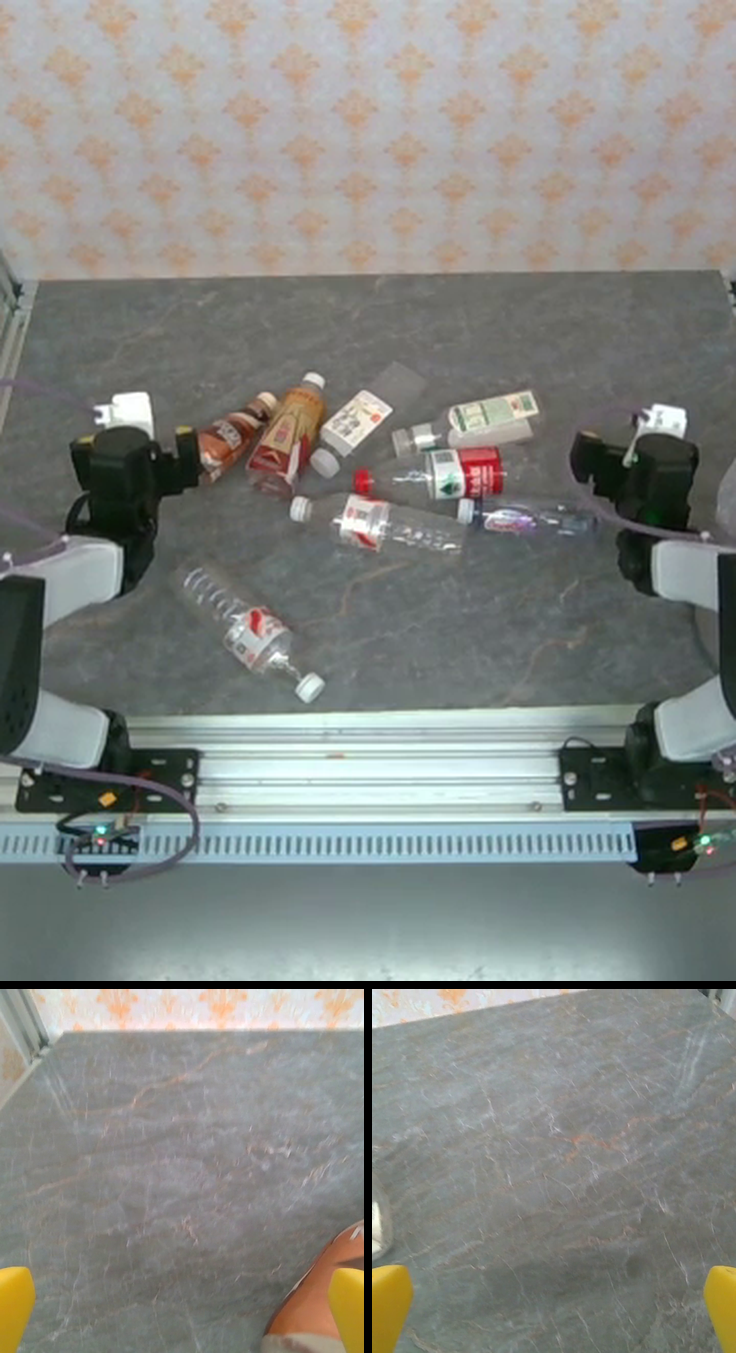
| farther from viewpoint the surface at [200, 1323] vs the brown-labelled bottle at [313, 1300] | the surface at [200, 1323] |
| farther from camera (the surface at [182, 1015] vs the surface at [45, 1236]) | the surface at [182, 1015] |
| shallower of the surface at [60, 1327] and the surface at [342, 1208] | the surface at [60, 1327] |
